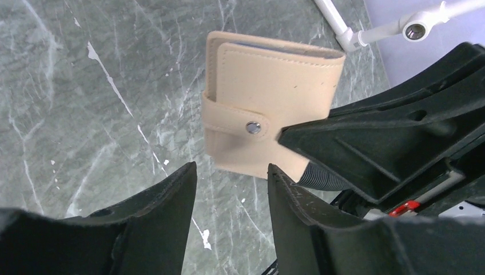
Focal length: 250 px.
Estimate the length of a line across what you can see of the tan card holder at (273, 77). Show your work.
Real size ≈ 8.0 cm
Edges: (202, 97), (323, 118)
Size in the image = sqrt((323 - 202)^2 + (118 - 97)^2) = 123 px
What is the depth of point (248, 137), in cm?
17.3
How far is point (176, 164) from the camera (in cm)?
35.1
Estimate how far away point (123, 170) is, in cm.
31.5
